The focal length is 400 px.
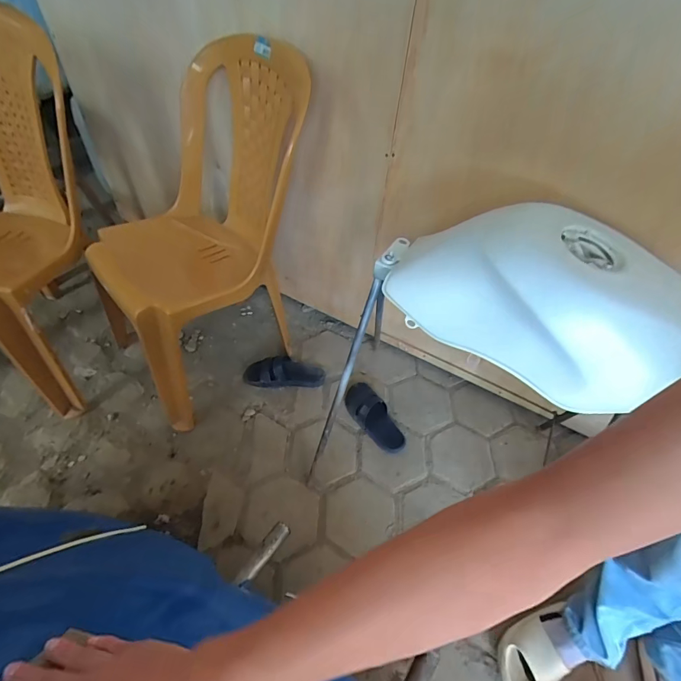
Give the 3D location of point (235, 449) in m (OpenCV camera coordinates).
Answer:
(-0.296, 0.309, 1.126)

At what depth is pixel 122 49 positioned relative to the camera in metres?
1.128

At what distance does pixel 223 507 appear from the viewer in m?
1.017

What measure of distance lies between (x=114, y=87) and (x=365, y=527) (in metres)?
1.518

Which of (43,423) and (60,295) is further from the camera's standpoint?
(60,295)

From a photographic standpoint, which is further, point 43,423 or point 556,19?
point 43,423

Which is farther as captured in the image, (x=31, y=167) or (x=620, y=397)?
(x=31, y=167)

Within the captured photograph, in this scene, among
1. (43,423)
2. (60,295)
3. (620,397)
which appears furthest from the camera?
(60,295)

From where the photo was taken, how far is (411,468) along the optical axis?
44.25 inches

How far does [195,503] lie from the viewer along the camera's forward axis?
1018mm

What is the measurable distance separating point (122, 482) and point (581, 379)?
1.083 meters

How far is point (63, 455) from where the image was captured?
1.076 meters

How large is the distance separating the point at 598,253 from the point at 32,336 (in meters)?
1.203

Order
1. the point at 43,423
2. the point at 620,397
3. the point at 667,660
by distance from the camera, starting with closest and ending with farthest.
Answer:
the point at 620,397
the point at 667,660
the point at 43,423

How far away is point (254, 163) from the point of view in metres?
1.089

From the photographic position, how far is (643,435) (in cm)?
22.7

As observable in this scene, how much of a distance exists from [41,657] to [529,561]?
397 mm

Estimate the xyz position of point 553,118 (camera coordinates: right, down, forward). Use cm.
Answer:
(39.9, -41.7, 74.6)

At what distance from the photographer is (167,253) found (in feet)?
3.346

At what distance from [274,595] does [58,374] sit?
0.782m

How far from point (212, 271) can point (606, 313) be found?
0.904 meters

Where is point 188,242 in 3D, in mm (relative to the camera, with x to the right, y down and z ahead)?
(-415, -267, 1084)

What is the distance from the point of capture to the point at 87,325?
1373 mm
